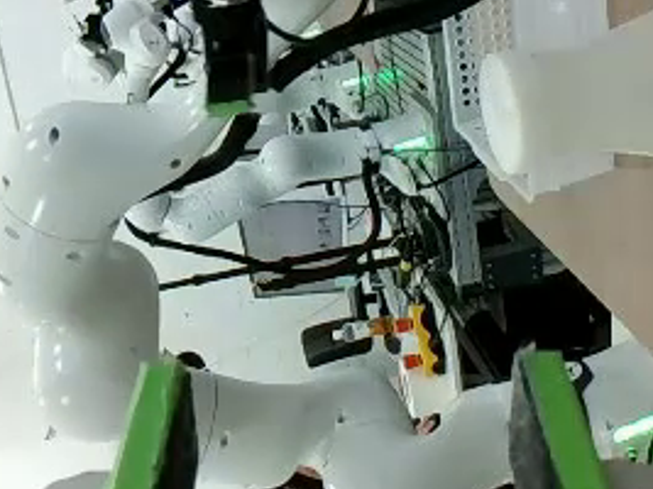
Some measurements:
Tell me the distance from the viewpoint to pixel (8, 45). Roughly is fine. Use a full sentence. From the viewpoint of this photo, pixel (8, 45) is 13 feet away.
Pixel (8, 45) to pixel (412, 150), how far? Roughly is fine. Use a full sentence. distance from pixel (8, 45) to pixel (412, 150) is roughly 9 feet
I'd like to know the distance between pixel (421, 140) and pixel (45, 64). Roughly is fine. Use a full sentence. distance from pixel (421, 140) to pixel (45, 64) is roughly 8 feet
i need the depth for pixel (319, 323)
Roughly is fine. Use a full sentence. The range from the camera to pixel (319, 323) is 15 feet.
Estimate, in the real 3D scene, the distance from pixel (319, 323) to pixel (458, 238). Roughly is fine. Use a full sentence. From pixel (319, 323) to pixel (458, 238) it is 9 feet.
